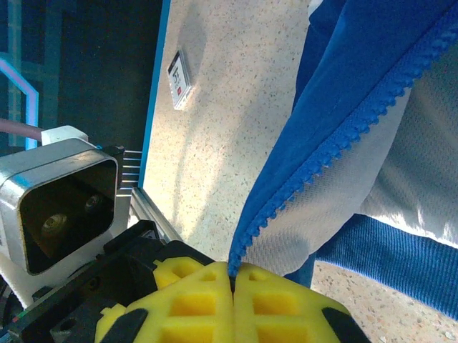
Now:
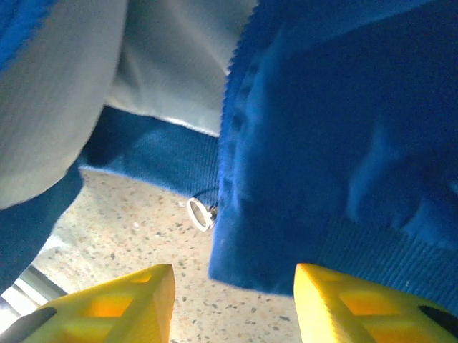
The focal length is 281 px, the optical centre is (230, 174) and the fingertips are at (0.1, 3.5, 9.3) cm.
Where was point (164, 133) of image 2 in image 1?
[436, 254]
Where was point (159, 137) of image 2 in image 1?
[430, 256]
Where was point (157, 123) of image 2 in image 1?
[430, 244]
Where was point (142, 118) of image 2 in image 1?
[411, 236]
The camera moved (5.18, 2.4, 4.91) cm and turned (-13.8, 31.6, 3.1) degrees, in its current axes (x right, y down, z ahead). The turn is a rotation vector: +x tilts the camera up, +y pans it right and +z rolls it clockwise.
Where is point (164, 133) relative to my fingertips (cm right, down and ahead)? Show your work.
Same point in image 1: (436, 254)
Lens distortion: small
Corrected for the turn = (436, 254) rotated by (13.8, -31.6, -3.1) degrees = (251, 170)
Disparity in x = 251 − 164 = 87 px
Pixels from centre = 251 − 230 = 21 px
Depth = (focal length × move right − pixels from centre × move ahead) ÷ disparity = (281 × 5.18 − 21 × 4.91) ÷ 87 = (1455.58 − 103.11) ÷ 87 = 1352.47 ÷ 87 = 15.5 cm
Right of the camera = (x − centre x) × depth ÷ focal length = (164 − 230) × 15.5 ÷ 281 = -3.6 cm
Down from the camera = (y − centre y) × depth ÷ focal length = (133 − 174) × 15.5 ÷ 281 = -2.3 cm
Offset = (right, down, depth) − fingertips = (-3.6, -2.3, 15.5) − (0.1, 3.5, 9.3) = (-3.7, -5.8, 6.2) cm
Is that point where the fingertips would close? no
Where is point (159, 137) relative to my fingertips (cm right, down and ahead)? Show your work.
Same point in image 1: (430, 256)
Lens distortion: small
Corrected for the turn = (430, 256) rotated by (13.8, -31.6, -3.1) degrees = (247, 172)
Disparity in x = 247 − 159 = 88 px
Pixels from centre = 247 − 230 = 17 px
Depth = (focal length × move right − pixels from centre × move ahead) ÷ disparity = (281 × 5.18 − 17 × 4.91) ÷ 88 = (1455.58 − 83.47) ÷ 88 = 1372.11 ÷ 88 = 15.6 cm
Right of the camera = (x − centre x) × depth ÷ focal length = (159 − 230) × 15.6 ÷ 281 = -3.9 cm
Down from the camera = (y − centre y) × depth ÷ focal length = (137 − 174) × 15.6 ÷ 281 = -2.1 cm
Offset = (right, down, depth) − fingertips = (-3.9, -2.1, 15.6) − (0.1, 3.5, 9.3) = (-4.0, -5.6, 6.3) cm
Is that point where the fingertips would close? no
